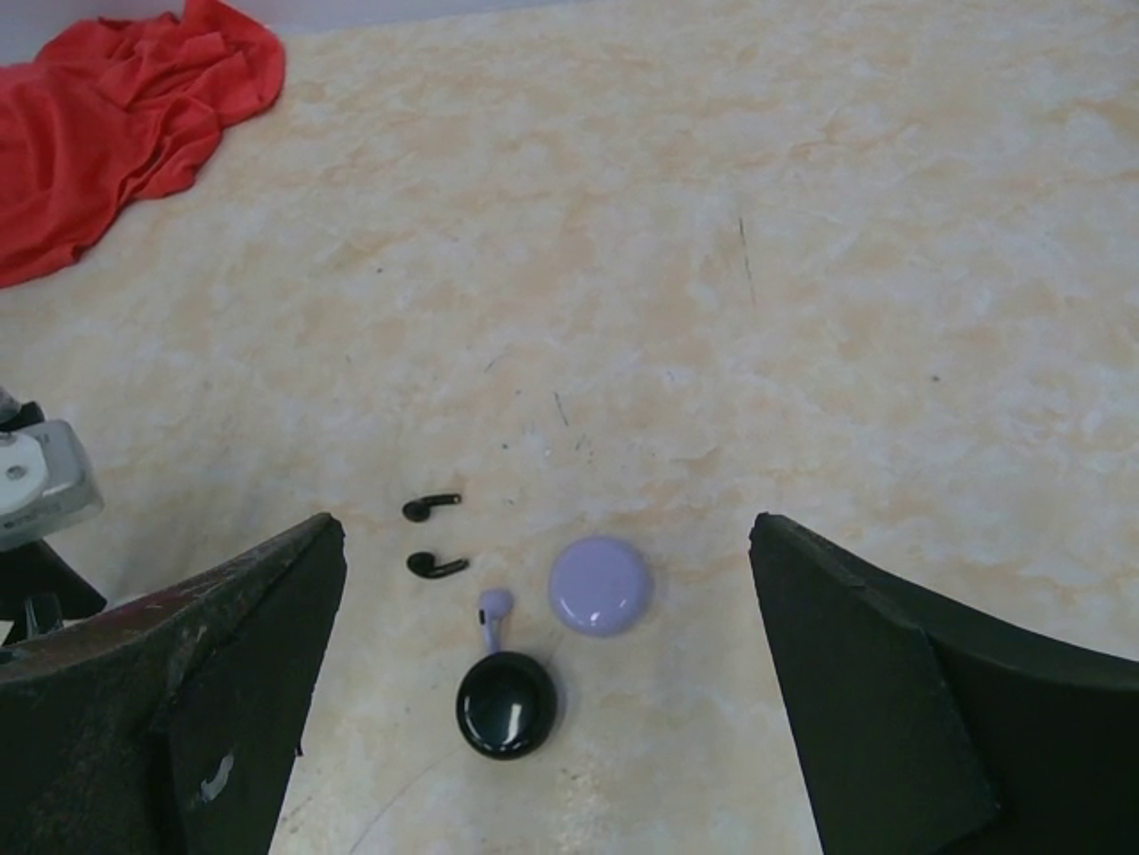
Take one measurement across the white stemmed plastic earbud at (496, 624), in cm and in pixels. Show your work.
True span ≈ 3.1 cm
Opposite edges: (496, 590), (496, 652)
Span in the image = 652 - 590 = 62 px
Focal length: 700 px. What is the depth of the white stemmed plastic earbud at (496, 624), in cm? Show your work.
Distance from the camera = focal length * true span / span in the image = 700 * 3.1 / 62 = 35.0 cm
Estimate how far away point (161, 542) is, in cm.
43.1
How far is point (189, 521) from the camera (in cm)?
43.3
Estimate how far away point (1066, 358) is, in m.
0.357
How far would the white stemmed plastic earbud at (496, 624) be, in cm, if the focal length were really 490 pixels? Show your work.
Distance from the camera = focal length * true span / span in the image = 490 * 3.1 / 62 = 24.5 cm
